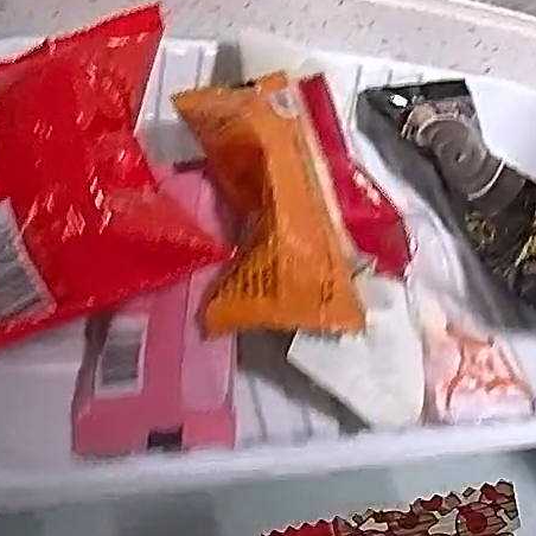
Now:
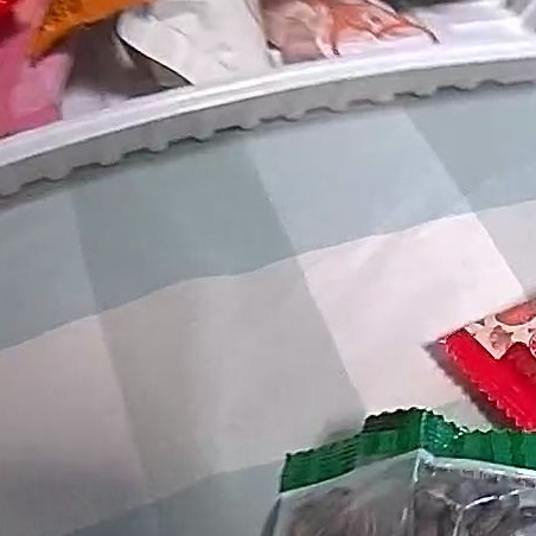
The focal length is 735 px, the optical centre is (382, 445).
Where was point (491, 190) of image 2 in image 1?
out of view
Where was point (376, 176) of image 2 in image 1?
hidden
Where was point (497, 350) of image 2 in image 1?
out of view
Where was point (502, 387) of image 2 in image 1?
out of view
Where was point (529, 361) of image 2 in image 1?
out of view
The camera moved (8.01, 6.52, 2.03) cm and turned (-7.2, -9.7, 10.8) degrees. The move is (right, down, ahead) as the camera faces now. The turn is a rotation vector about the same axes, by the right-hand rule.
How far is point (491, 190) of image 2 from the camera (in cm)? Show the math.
In image 1: out of view, so can't triangulate
Depth ~ 20.8 cm
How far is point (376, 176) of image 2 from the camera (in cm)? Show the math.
In image 1: hidden, so can't triangulate
Depth ~ 20.6 cm
